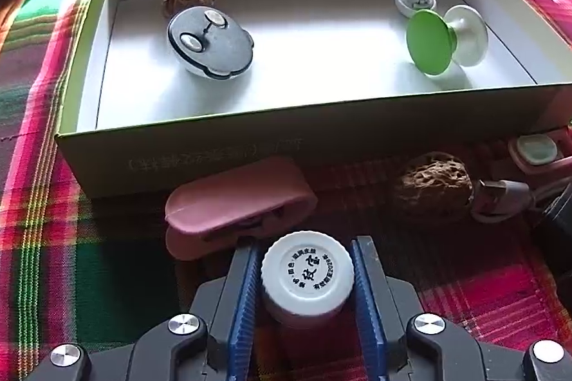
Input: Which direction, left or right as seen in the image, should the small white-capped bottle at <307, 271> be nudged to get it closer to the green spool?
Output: Right.
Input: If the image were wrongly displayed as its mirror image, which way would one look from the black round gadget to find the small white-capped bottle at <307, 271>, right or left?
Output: Left.
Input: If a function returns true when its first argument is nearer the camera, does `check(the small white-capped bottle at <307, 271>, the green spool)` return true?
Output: Yes.
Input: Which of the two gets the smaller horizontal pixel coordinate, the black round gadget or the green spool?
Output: The black round gadget.
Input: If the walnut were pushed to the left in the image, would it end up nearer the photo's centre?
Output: Yes.
